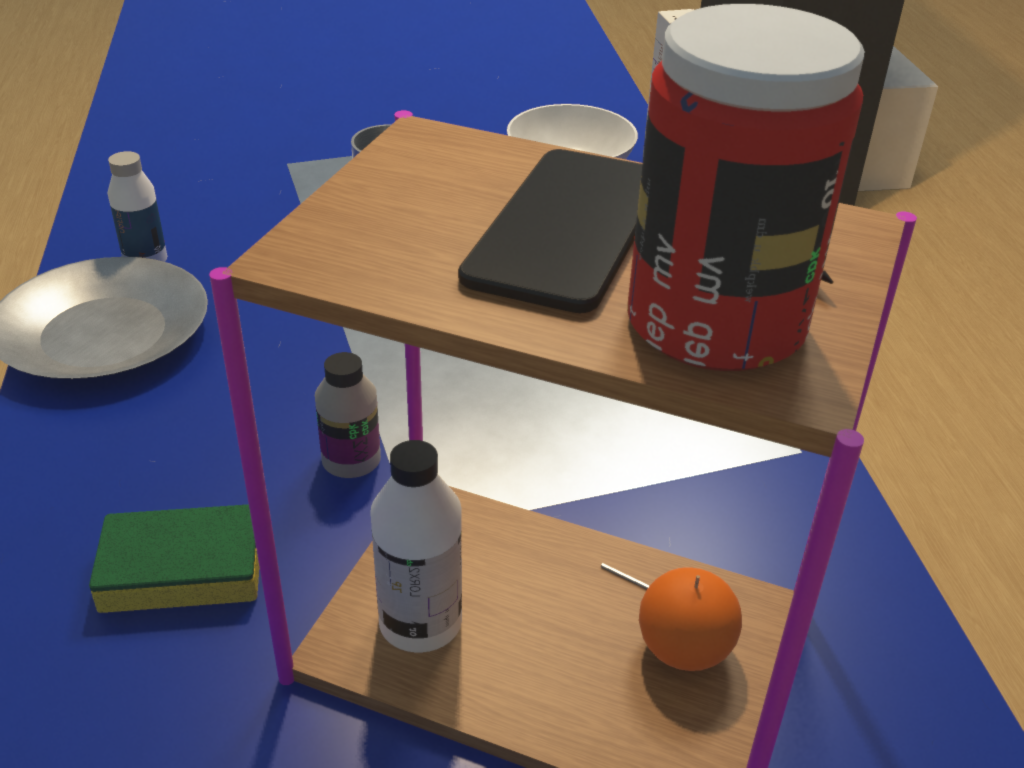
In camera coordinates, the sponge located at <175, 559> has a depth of 80.9 centimetres.
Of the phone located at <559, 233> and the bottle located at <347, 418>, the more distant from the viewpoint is the bottle.
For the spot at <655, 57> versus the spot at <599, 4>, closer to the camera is the spot at <655, 57>.
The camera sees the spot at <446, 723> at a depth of 72.4 centimetres.
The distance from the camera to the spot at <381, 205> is 61.9 centimetres.
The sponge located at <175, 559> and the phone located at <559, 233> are 40.8 centimetres apart.
